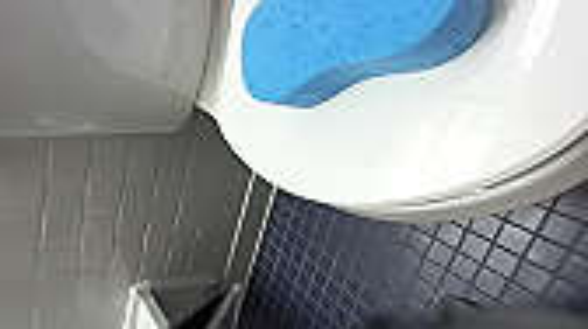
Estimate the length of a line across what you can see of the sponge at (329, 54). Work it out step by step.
Physical size ≈ 20.8 cm
Edge pixels: (243, 54), (456, 54)
Apparent size = 456 - 243 = 213 px
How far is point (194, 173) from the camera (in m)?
0.894
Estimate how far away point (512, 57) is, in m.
0.227
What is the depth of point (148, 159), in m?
0.789
